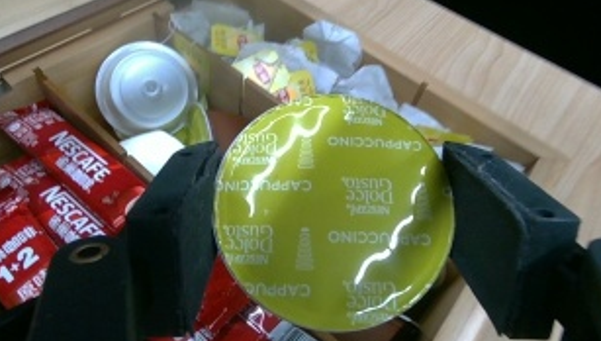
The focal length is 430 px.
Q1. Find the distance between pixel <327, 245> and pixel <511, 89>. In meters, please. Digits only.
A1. 0.338

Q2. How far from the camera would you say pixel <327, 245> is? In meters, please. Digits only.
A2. 0.081

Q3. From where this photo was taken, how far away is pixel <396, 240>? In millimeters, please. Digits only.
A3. 82

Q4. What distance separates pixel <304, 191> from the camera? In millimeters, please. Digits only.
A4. 83

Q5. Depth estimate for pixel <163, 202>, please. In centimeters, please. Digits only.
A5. 7.0

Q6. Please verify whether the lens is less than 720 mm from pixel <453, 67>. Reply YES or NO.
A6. YES

